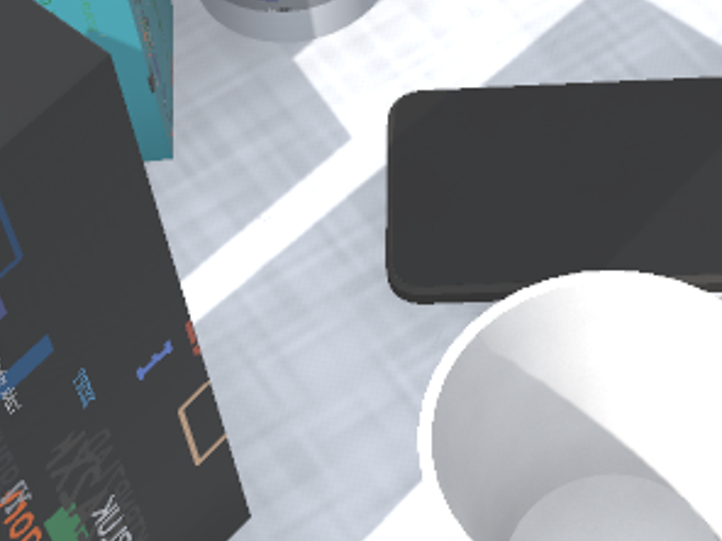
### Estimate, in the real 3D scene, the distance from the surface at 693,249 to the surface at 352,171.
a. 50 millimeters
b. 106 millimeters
b

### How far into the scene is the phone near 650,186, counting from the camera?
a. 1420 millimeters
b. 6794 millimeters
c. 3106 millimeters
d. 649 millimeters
d

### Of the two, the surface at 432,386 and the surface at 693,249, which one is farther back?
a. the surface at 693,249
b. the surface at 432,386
a

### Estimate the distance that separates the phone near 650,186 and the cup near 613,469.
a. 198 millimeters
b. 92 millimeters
b

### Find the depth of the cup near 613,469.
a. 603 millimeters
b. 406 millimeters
a

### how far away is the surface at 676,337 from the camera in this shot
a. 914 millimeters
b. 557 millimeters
b

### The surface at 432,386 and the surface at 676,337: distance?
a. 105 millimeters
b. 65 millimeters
b

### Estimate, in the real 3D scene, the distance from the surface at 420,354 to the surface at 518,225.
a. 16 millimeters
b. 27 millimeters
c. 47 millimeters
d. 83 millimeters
c

